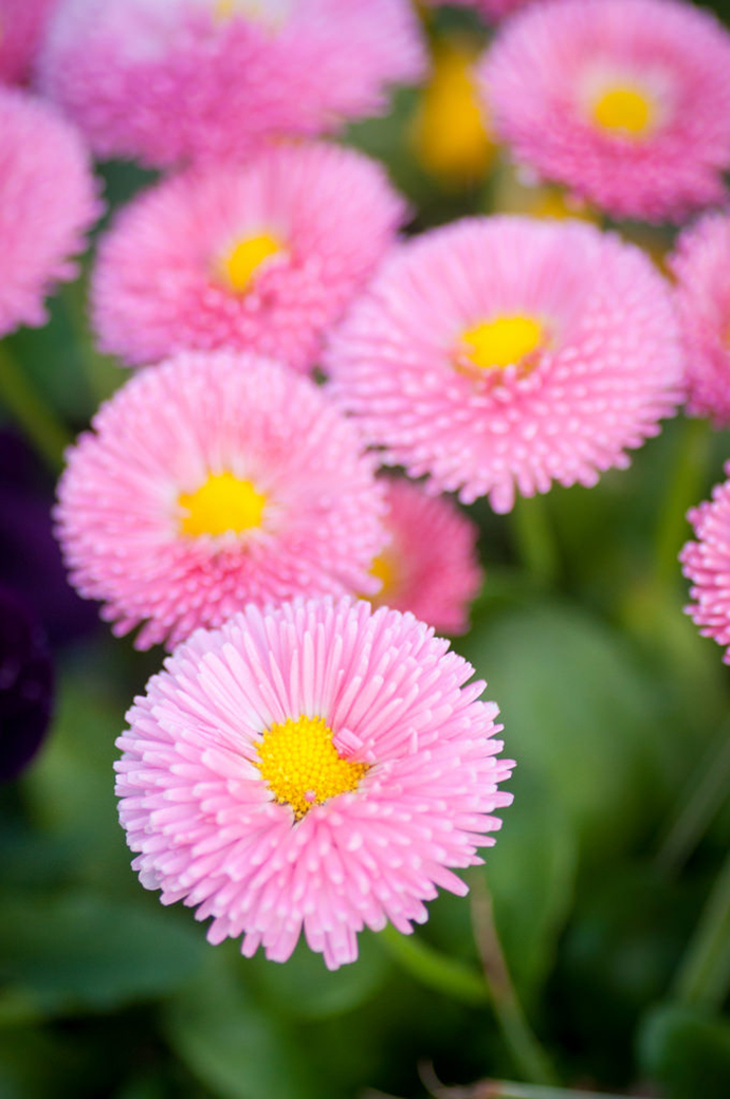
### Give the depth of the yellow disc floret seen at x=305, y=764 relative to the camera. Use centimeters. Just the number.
16.1

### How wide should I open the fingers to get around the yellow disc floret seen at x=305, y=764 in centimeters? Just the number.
1.0

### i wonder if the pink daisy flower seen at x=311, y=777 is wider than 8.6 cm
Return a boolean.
false

